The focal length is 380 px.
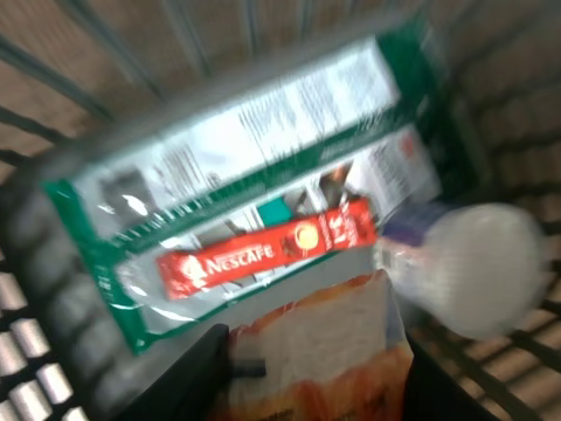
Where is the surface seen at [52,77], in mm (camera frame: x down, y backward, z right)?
(-64, -189, -110)

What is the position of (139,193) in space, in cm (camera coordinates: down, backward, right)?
(-1.2, -27.6, -10.0)

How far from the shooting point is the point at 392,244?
0.843 feet

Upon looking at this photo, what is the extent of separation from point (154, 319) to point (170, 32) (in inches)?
7.51

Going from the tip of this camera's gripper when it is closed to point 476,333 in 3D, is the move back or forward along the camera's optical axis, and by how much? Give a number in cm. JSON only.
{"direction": "forward", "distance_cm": 11.2}

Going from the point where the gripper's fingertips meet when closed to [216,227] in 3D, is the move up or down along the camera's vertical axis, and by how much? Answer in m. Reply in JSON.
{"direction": "up", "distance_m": 0.022}

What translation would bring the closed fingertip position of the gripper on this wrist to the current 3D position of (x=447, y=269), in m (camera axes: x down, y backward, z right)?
(-0.001, -0.113, 0.089)

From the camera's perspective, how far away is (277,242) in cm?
27.3

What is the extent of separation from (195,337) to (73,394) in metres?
0.084

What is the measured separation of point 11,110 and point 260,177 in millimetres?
148

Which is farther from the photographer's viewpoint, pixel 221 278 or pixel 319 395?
pixel 221 278

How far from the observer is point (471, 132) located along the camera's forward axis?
0.293 m

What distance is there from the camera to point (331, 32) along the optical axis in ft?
0.905

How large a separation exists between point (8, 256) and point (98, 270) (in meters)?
0.059

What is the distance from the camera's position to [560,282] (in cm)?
24.3

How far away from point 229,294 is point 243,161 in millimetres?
97

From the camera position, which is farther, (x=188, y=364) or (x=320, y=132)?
(x=320, y=132)

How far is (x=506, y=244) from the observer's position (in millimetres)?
208

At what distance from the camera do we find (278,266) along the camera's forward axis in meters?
0.273

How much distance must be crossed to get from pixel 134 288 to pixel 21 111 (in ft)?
0.433

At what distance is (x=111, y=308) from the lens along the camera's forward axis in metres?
0.276

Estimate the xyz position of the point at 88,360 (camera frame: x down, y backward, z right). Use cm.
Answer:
(10.5, -27.1, -13.4)

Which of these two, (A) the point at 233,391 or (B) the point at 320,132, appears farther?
(B) the point at 320,132

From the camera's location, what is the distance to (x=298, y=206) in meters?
0.278

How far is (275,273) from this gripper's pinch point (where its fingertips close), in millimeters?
186
